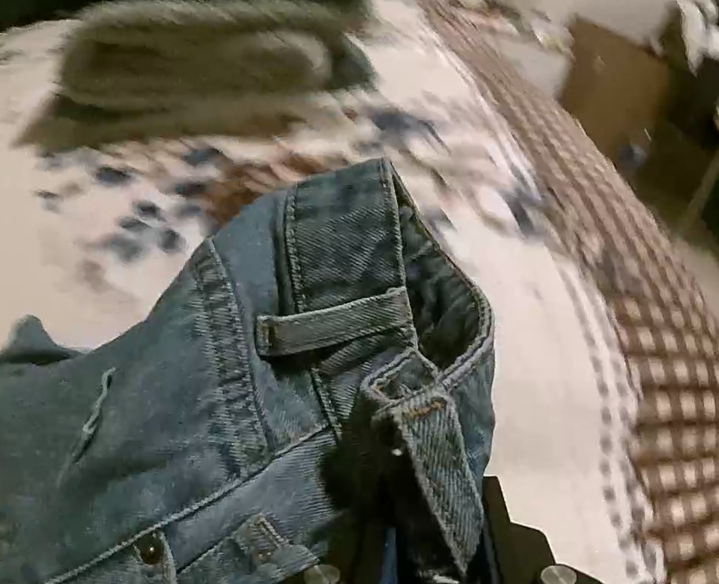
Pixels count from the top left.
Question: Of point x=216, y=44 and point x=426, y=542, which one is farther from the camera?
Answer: point x=216, y=44

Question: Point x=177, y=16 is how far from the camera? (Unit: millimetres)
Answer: about 349 millimetres

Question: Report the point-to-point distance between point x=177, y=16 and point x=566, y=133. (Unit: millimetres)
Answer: about 507 millimetres

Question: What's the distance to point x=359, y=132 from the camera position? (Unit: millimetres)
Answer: about 452 millimetres

